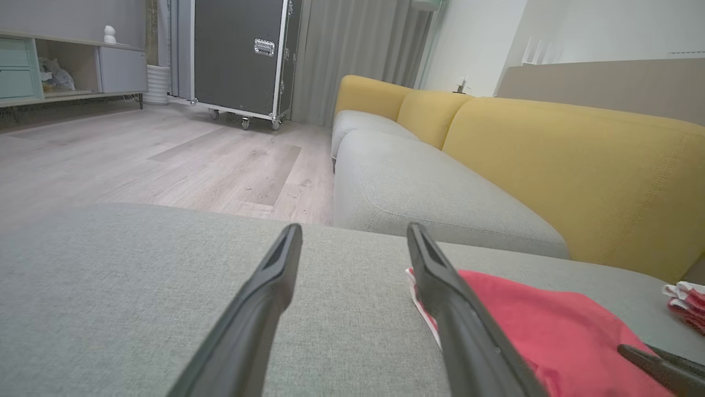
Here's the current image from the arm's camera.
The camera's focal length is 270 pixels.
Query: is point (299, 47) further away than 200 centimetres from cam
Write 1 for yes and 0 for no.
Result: 1
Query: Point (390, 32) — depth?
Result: 316.6 centimetres.
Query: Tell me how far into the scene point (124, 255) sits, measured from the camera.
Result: 25.1 centimetres.
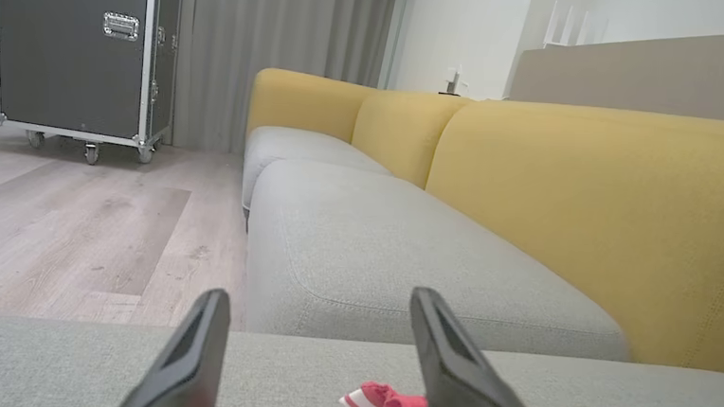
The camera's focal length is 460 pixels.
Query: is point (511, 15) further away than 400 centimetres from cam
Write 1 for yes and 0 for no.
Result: 0
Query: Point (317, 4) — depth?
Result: 352.7 centimetres.
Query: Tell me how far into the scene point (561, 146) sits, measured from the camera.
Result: 108.6 centimetres.
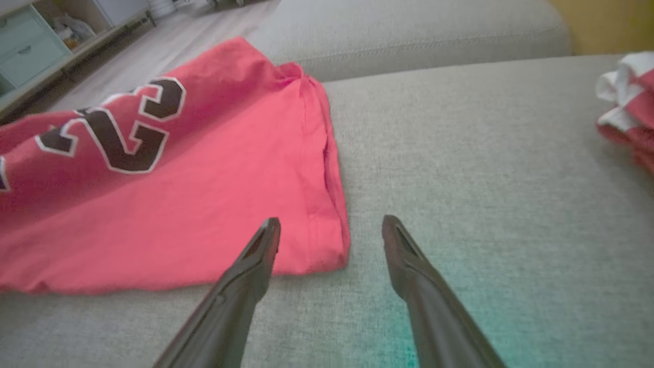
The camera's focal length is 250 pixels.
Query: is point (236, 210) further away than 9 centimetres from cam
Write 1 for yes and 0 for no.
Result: 1
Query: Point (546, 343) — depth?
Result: 9.2 centimetres.
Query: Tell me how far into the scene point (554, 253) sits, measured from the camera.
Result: 11.0 centimetres.
